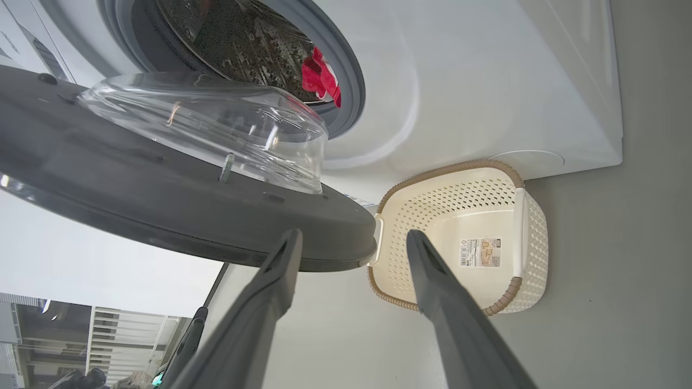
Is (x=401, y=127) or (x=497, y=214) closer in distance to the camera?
(x=401, y=127)

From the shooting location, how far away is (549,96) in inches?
8.65

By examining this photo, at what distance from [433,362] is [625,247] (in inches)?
13.74

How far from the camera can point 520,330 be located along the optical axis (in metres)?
0.390

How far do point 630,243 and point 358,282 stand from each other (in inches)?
22.55

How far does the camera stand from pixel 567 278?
358mm

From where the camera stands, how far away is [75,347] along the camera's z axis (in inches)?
112.67

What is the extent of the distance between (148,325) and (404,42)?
3.908 metres

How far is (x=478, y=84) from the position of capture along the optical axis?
23.0 centimetres

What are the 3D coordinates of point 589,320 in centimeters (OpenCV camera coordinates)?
(31.7, 16.3, 32.6)

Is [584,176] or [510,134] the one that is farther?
[584,176]

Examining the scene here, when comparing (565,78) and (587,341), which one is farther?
(587,341)

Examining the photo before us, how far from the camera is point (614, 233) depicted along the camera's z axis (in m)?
0.330

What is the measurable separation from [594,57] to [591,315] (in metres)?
0.310

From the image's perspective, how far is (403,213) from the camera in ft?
1.738

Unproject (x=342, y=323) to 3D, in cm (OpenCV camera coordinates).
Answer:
(-0.3, 36.7, 74.5)

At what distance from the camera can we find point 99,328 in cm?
278.0

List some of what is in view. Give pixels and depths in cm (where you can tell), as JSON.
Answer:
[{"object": "bulging glass bowl", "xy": [216, 124]}, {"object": "basket", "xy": [448, 169], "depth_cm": 41.1}]
